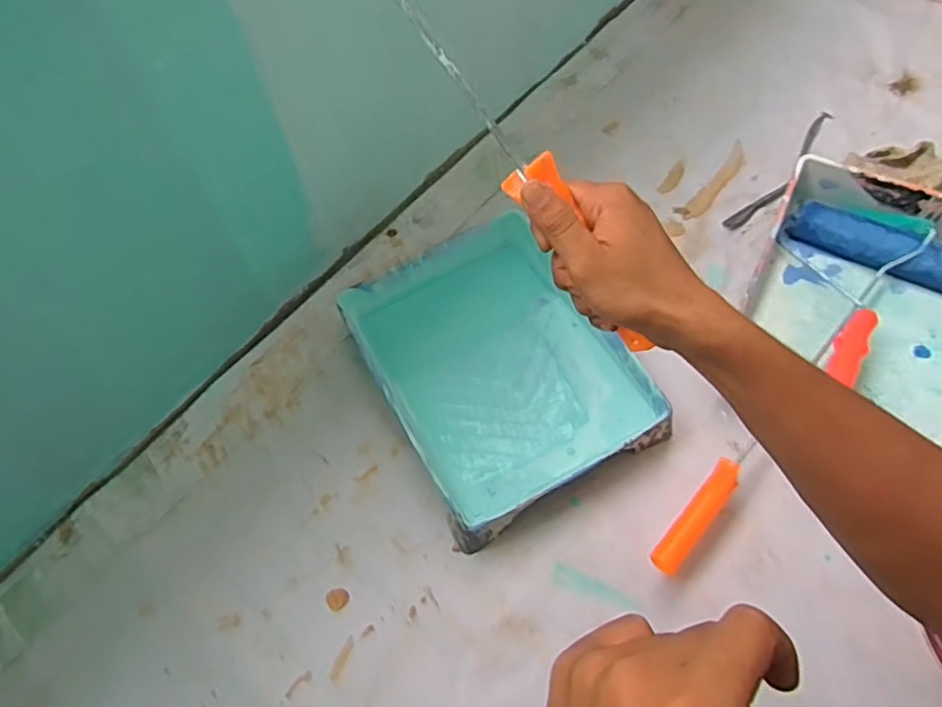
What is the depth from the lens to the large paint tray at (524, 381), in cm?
78.1
